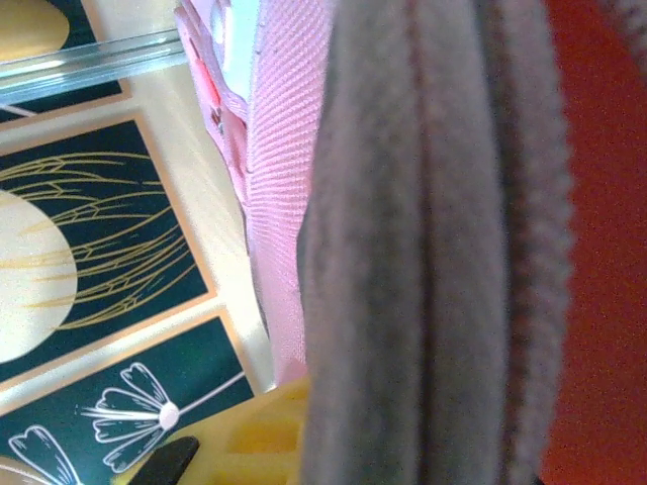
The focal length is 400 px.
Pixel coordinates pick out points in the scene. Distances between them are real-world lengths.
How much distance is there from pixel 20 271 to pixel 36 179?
0.14 meters

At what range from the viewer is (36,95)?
0.59 metres

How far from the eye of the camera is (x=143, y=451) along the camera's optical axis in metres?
0.62

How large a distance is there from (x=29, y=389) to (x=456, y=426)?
70.9cm

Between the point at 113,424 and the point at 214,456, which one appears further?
the point at 113,424

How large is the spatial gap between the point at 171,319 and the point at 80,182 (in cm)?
25.5

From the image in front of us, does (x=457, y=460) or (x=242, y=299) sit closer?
(x=457, y=460)

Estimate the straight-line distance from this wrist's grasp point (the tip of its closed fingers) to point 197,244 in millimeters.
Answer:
608

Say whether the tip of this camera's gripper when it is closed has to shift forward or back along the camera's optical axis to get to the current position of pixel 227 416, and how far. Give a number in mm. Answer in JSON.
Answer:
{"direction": "back", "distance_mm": 23}

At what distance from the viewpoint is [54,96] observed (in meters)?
0.60

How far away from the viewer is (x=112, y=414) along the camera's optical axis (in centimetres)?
60.9

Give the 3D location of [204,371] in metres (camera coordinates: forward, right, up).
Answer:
(0.658, -0.196, -0.206)

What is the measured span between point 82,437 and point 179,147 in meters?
0.47

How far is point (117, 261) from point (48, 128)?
22.4cm

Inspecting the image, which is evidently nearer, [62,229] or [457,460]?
[457,460]

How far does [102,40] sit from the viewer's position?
592 millimetres

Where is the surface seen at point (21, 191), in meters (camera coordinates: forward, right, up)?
(0.584, -0.446, 0.082)

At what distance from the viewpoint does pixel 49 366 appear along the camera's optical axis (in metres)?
0.59

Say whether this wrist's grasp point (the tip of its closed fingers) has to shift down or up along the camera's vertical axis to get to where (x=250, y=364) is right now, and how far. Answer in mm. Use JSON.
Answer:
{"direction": "down", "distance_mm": 167}

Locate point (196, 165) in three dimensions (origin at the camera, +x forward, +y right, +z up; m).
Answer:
(0.666, -0.211, 0.136)

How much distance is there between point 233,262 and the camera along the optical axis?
0.68 meters

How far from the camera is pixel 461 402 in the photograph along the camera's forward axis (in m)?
0.06

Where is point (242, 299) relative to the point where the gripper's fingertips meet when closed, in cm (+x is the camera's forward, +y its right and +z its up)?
(58.9, -14.0, -5.6)

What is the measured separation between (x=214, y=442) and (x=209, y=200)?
0.64 meters

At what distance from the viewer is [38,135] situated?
594 mm
